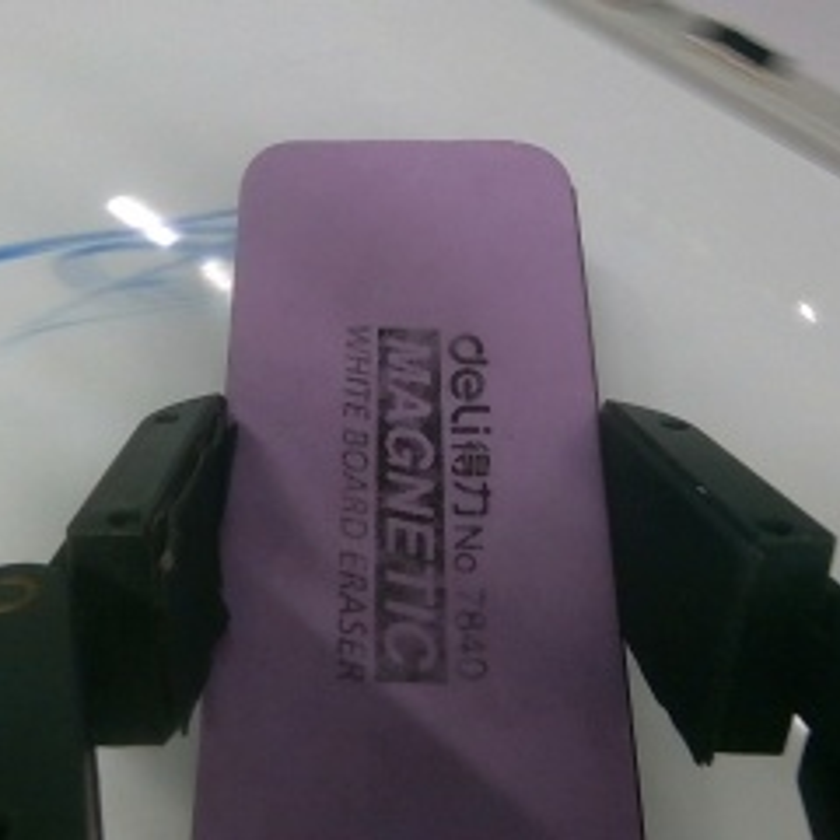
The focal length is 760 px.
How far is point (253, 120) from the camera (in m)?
0.151
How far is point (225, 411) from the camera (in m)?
0.091
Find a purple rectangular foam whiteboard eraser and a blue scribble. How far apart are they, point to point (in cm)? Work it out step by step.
Purple rectangular foam whiteboard eraser: pixel (414, 705), depth: about 8.0 cm
Blue scribble: pixel (131, 278), depth: about 13.7 cm
Offset in the image plane: about 7.2 cm
Depth offset = 13.7 - 8.0 = 5.7 cm
Total distance = sqrt(offset in the image plane^2 + depth offset^2) = sqrt(7.2^2 + 5.7^2) = 9.2 cm
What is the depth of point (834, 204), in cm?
15.1
